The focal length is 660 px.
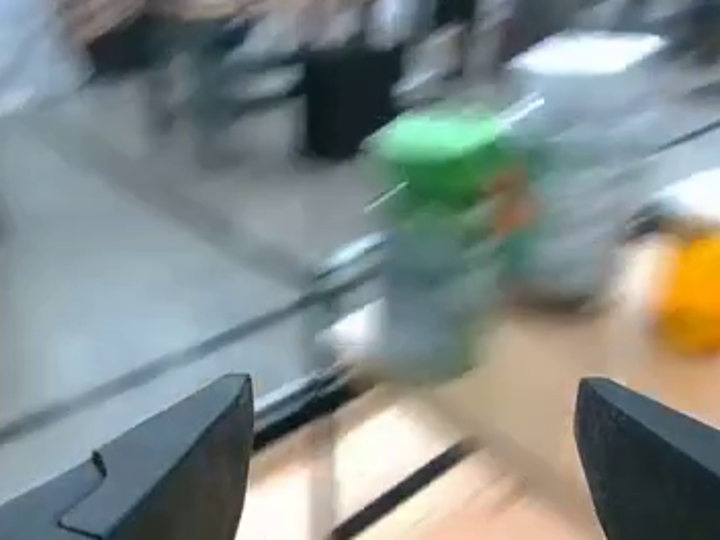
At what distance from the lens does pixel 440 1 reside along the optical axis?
3.764 m

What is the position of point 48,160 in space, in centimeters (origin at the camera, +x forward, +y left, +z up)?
(332.8, 155.4, 54.4)

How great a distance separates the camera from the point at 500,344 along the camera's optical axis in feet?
0.964

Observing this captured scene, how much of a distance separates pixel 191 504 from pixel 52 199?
3149 millimetres

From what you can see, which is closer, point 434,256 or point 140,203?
point 434,256

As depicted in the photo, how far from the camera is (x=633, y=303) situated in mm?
317

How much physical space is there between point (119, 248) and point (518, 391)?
2.425 m

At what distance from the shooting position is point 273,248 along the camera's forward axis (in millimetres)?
2481

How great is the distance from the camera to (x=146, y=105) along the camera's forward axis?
3.792 m

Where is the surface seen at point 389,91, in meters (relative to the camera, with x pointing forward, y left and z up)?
(3.419, -0.153, 0.913)

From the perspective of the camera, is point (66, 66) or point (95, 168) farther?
point (66, 66)

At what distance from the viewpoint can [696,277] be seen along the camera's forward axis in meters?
0.269

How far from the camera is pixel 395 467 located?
1.368 feet

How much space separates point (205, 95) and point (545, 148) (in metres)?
3.255

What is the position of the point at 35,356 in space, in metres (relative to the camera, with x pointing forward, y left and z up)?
(1.877, 0.921, -0.248)

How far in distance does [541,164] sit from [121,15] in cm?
394.0

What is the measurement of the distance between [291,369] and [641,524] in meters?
1.768

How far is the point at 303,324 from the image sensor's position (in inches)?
79.61

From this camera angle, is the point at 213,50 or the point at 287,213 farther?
the point at 213,50

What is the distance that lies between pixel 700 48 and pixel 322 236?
2.997m

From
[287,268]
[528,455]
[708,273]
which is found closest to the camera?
[528,455]

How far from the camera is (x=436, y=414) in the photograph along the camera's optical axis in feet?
0.844

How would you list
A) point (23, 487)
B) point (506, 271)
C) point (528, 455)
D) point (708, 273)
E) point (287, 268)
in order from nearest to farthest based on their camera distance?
1. point (528, 455)
2. point (708, 273)
3. point (506, 271)
4. point (23, 487)
5. point (287, 268)
